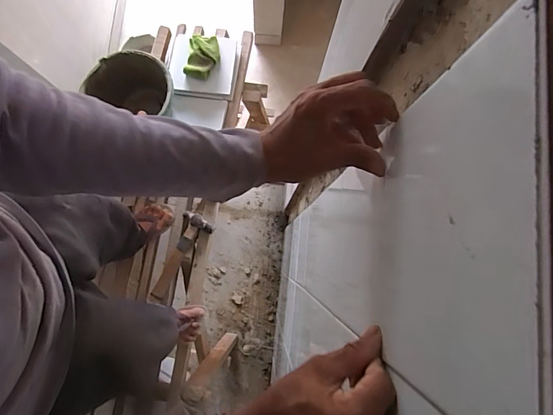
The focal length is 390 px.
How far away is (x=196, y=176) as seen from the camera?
0.345m

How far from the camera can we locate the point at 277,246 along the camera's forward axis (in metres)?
2.009

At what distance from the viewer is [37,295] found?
374 mm

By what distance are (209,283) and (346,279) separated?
0.700m

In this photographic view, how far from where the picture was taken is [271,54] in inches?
87.90

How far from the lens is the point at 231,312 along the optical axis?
1.977m

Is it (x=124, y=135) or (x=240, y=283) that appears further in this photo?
(x=240, y=283)

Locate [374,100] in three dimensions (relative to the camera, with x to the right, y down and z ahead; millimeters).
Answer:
(80, -89, 318)

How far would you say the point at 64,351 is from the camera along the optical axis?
1.395 feet

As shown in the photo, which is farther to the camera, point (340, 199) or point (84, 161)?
point (340, 199)

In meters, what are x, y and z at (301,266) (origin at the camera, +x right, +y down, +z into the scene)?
(0.127, 0.297, 2.011)

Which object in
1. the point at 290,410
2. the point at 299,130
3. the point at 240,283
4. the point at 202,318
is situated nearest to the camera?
the point at 290,410

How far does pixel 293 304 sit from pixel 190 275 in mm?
885

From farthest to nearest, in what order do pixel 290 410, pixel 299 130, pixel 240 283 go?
pixel 240 283, pixel 299 130, pixel 290 410

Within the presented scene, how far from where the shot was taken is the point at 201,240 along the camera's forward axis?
4.039 feet

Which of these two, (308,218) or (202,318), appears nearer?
(202,318)

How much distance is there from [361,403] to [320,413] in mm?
29

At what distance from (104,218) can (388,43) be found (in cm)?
57.9

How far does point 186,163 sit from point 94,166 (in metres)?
0.076

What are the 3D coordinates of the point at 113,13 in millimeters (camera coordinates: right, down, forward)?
(-899, -1070, 2031)

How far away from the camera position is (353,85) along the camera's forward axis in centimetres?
32.2

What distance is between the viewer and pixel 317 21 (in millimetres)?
2010

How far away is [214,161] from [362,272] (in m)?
1.743
